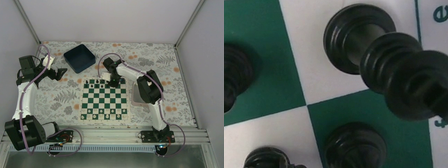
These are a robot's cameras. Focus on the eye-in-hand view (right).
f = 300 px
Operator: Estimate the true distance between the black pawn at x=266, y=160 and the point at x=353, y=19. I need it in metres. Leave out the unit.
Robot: 0.051
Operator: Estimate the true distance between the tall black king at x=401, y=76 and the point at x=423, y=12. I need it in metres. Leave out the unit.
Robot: 0.044
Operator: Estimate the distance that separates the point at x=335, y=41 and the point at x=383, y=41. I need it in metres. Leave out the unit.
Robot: 0.022
